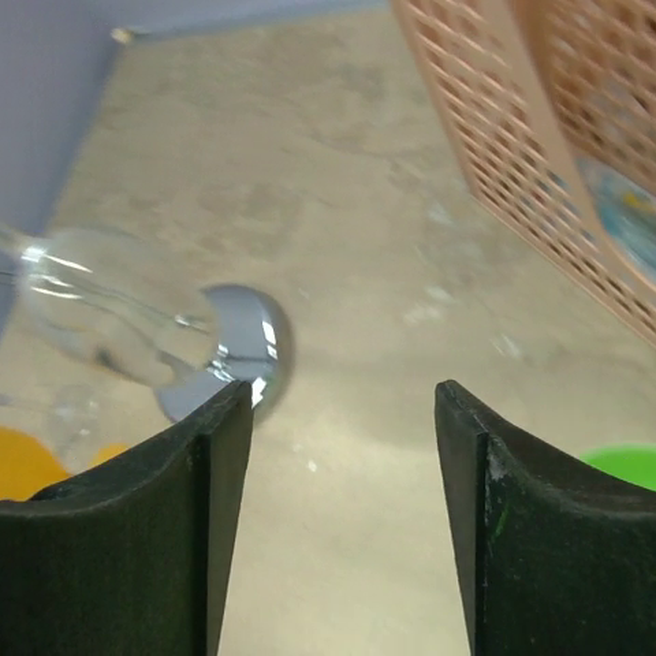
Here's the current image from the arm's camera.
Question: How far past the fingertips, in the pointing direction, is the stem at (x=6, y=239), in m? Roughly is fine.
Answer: ~0.09 m

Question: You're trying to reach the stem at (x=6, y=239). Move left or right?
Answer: left

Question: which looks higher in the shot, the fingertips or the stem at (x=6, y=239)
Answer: the stem at (x=6, y=239)

